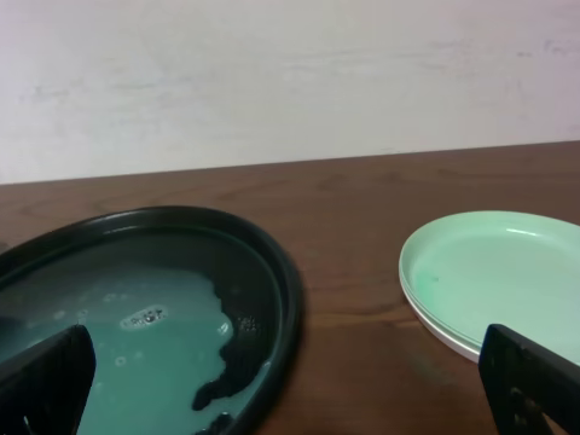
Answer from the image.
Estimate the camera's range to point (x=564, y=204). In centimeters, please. It's roughly 44.0 cm from the lens.
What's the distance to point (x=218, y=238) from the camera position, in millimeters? 440 mm from the camera.
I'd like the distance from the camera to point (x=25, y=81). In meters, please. About 0.564 m.
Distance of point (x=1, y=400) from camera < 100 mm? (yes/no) yes
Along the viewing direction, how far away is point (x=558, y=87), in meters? 0.543 m or so.
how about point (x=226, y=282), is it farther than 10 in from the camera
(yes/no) yes
